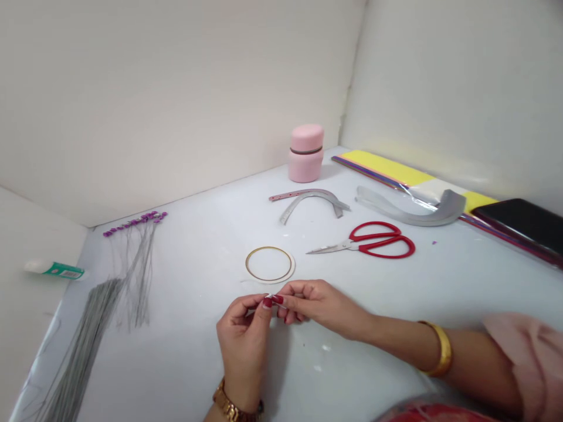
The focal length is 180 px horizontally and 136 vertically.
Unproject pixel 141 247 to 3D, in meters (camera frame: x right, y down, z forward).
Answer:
(-0.316, 0.113, 0.353)

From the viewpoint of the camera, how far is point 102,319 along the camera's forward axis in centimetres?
24.8

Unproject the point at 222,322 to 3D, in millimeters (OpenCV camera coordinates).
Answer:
(-73, 184, 214)

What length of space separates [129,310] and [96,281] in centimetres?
12.4

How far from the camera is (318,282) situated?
0.860 ft

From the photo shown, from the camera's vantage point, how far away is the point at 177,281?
11.97 inches

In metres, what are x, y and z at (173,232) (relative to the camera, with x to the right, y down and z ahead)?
(-0.253, 0.068, 0.385)

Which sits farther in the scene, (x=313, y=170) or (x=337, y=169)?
(x=337, y=169)

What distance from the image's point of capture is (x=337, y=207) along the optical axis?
433 mm

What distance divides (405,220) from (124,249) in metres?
0.592

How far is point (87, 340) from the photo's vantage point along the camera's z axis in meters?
0.227

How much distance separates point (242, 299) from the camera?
0.779 feet

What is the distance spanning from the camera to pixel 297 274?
1.068 feet

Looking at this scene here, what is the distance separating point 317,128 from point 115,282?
58.0 cm

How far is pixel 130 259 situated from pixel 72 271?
102 millimetres

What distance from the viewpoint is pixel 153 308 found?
0.269 m

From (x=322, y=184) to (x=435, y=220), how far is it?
221 mm

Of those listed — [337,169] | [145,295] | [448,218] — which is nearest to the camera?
[145,295]

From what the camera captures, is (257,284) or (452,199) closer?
(257,284)

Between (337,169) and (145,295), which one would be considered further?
(337,169)

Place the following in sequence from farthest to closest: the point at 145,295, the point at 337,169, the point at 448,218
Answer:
the point at 337,169
the point at 448,218
the point at 145,295

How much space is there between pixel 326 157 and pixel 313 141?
0.192 meters

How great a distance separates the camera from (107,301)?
268 millimetres
